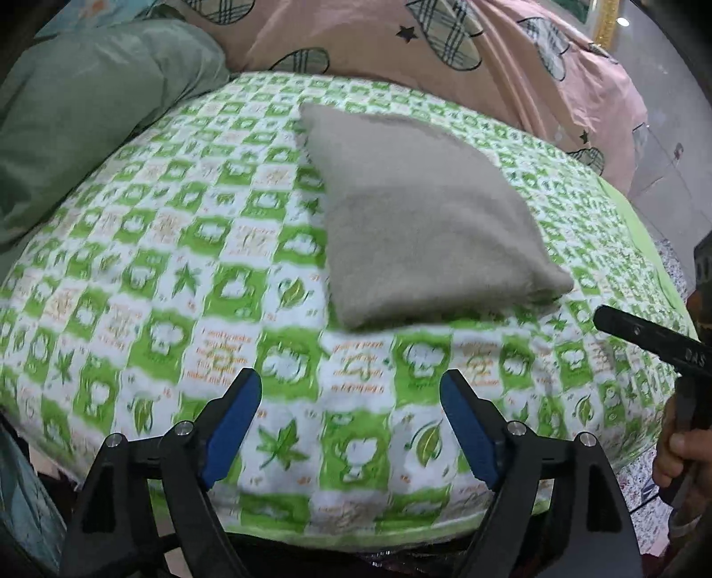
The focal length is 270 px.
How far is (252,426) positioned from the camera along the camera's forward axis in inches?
4.80

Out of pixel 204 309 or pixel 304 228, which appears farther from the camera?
pixel 304 228

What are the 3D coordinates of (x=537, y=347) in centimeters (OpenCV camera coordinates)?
(15.2, 3.9, 18.3)

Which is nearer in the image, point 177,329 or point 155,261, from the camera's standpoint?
point 177,329

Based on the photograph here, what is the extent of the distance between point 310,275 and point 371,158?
103mm

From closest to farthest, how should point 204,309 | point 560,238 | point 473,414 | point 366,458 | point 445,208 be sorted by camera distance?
1. point 473,414
2. point 366,458
3. point 204,309
4. point 445,208
5. point 560,238

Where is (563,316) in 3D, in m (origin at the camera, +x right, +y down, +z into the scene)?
(0.211, 0.017, 0.212)

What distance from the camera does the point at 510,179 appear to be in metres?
0.38

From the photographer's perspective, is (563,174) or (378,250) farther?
(563,174)

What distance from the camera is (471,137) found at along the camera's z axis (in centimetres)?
42.1

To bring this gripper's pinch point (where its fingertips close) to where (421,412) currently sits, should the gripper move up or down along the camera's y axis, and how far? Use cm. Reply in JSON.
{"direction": "down", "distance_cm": 2.9}

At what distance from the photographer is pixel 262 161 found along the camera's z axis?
26.5 cm

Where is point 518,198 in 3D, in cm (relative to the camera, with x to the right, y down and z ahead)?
(18.5, -11.0, 24.7)

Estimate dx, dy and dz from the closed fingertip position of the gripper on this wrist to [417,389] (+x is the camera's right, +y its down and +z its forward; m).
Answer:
(0.038, 0.017, 0.018)

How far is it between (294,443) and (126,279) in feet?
0.54

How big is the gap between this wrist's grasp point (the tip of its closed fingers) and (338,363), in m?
0.02

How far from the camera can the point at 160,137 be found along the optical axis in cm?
27.5

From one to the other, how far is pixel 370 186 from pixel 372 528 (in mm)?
216

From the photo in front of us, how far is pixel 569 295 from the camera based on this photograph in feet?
0.74

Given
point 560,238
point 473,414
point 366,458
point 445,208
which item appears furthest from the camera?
point 560,238

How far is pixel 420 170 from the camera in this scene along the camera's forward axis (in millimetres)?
198

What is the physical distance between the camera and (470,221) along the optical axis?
195 mm

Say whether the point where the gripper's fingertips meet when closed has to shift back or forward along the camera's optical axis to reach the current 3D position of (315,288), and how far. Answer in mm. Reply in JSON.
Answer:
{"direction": "forward", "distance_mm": 48}

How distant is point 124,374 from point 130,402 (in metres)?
0.02

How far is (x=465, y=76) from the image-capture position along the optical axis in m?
0.41

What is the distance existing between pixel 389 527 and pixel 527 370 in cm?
14.7

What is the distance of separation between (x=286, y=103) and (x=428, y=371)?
43.4cm
